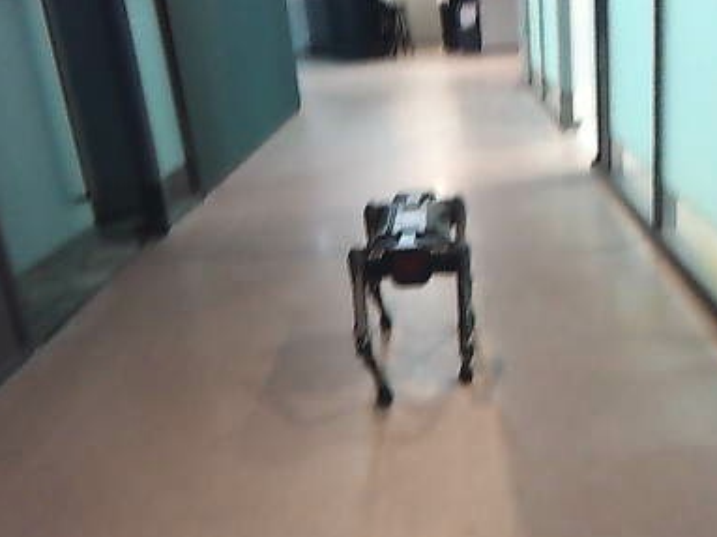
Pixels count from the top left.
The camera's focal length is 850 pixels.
Input: Depth of the robot dog at x=416, y=247 from the viewer (feet)? Number only.
Output: 6.7
Input: Checking: how far is the surface at x=498, y=377 from my camera right now (feet)? Number only.
Output: 7.4
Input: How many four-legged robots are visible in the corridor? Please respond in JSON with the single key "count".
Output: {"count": 1}
Input: How far is the surface at x=497, y=130 beyond the surface at x=43, y=154 as seen from the camera (feet)? Number only.
Output: 7.3
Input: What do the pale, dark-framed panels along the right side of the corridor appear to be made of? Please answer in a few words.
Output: They appear to be glass.
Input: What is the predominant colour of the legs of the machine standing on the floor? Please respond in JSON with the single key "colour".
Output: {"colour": "black"}
